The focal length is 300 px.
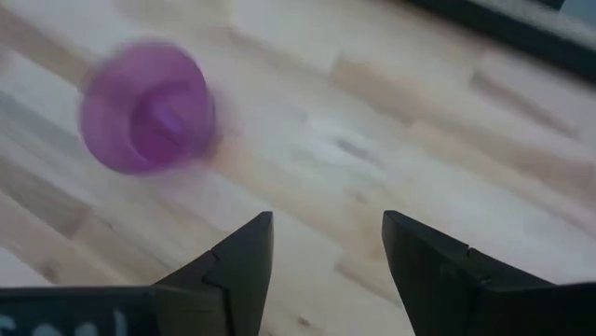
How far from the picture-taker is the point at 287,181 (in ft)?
0.917

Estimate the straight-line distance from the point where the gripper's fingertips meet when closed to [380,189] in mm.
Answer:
172

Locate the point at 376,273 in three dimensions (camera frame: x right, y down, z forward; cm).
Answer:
(6.7, 8.9, 26.0)

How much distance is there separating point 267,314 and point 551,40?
34.3cm

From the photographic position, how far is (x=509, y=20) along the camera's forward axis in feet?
0.863

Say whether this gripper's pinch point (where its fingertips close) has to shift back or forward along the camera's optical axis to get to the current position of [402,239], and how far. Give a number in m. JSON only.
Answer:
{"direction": "back", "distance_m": 0.022}

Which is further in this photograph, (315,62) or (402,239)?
(315,62)

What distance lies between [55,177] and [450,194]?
384 mm

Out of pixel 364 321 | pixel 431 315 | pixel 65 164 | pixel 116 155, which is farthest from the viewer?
pixel 65 164

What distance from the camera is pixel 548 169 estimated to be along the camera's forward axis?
0.839ft

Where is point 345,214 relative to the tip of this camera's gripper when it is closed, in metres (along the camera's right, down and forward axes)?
(0.031, 0.021, 0.161)

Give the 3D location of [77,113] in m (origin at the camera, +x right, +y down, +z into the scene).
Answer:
(-0.231, -0.059, 0.312)

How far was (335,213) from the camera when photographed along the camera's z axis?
0.271 m

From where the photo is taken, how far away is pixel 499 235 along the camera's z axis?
9.96 inches

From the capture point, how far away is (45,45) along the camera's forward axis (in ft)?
1.075

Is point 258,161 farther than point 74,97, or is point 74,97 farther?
point 74,97

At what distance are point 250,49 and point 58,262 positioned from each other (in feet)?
0.928

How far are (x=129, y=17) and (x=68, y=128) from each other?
0.441 ft

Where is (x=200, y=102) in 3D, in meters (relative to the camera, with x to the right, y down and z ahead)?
(-0.096, -0.066, 0.296)

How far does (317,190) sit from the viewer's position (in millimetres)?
275

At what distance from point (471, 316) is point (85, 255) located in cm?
34.0

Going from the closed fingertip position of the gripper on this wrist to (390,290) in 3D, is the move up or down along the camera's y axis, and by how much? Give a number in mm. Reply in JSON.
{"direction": "down", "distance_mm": 85}

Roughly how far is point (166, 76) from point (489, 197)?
320mm

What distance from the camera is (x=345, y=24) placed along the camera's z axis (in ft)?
0.962

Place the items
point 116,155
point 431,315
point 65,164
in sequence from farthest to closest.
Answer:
point 65,164, point 116,155, point 431,315

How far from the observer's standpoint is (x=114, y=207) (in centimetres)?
29.4
